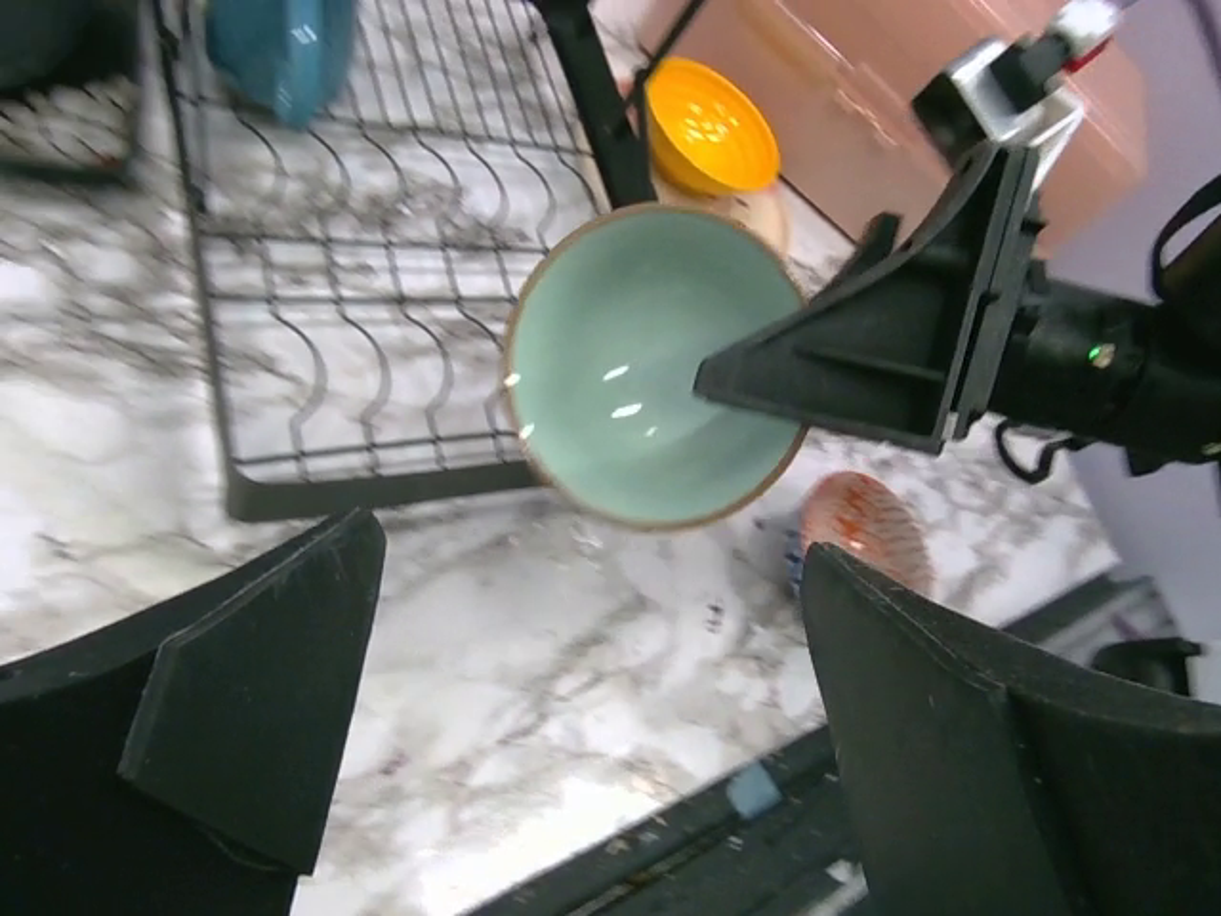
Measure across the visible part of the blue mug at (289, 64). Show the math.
Physical size ≈ 7.2 cm
Edge pixels: (214, 64), (348, 64)
Apparent size = 348 - 214 = 134 px
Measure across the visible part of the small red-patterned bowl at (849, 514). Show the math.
Physical size ≈ 8.7 cm
Edge pixels: (800, 526), (922, 535)
Apparent size = √((922 - 800)² + (535 - 526)²) = 122 px
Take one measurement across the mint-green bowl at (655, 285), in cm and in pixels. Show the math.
Physical size ≈ 11.8 cm
Edge pixels: (653, 205), (653, 529)
Apparent size = 529 - 205 = 324 px
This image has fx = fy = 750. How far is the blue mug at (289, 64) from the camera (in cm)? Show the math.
Distance from the camera = focal length × physical size / apparent size = 750 × 7.2 / 134 = 40.3 cm
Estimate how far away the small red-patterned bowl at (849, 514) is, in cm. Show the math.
Distance from the camera = focal length × physical size / apparent size = 750 × 8.7 / 122 = 53.5 cm
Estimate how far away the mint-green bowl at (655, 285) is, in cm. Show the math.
Distance from the camera = focal length × physical size / apparent size = 750 × 11.8 / 324 = 27.3 cm
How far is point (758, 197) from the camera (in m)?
0.667
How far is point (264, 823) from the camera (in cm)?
10.2
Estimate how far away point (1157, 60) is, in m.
0.685
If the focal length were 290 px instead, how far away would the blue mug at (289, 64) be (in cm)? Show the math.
Distance from the camera = focal length × physical size / apparent size = 290 × 7.2 / 134 = 15.6 cm
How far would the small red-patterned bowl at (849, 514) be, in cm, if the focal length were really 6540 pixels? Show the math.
Distance from the camera = focal length × physical size / apparent size = 6540 × 8.7 / 122 = 466.4 cm
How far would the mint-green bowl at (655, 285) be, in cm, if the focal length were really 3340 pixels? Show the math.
Distance from the camera = focal length × physical size / apparent size = 3340 × 11.8 / 324 = 121.6 cm
